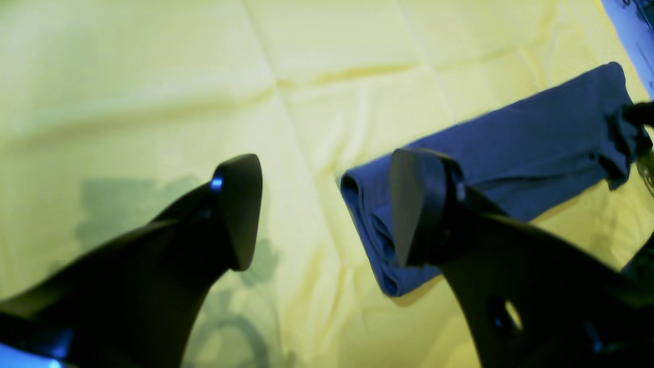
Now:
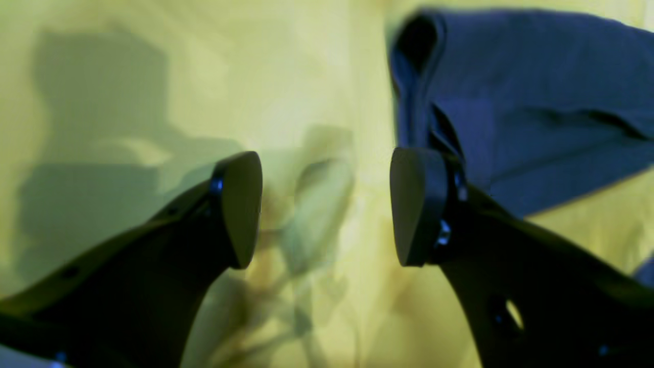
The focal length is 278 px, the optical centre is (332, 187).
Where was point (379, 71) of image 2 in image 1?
[342, 200]
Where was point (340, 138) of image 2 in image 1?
[329, 243]
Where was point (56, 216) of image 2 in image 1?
[198, 322]
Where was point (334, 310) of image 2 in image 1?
[352, 348]
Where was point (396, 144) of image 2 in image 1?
[363, 236]
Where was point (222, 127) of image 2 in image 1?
[267, 255]
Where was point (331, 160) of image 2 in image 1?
[327, 256]
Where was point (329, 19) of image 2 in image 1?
[308, 183]
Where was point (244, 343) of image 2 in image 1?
out of view
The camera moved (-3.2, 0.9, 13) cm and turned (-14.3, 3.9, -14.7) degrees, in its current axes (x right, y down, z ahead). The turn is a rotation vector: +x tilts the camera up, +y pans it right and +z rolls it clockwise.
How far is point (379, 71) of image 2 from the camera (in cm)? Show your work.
In image 1: (342, 200)
Lens distortion: small
Without the rotation = (342, 200) rotated by (14.3, -3.9, 14.7) degrees = (329, 130)
Disparity in y = 130 - 71 = 59 px
Pixels from centre = 130 - 187 = -57 px
Depth = (focal length * move down - pixels from centre * move ahead) / disparity = (278 * 0.9 - (-57) * 13) / 59 = (250.2 - (-741)) / 59 = 991.2 / 59 = 16.8 cm
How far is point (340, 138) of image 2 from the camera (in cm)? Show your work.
In image 1: (329, 243)
Lens distortion: small
Without the rotation = (329, 243) rotated by (14.3, -3.9, 14.7) degrees = (305, 169)
Disparity in x = 305 - 340 = -35 px
Pixels from centre = 305 - 332 = -27 px
Depth = (focal length * move right - pixels from centre * move ahead) / disparity = (278 * (-3.2) - (-27) * 13) / (-35) = (-889.6 - (-351)) / (-35) = -538.6 / (-35) = 15.4 cm
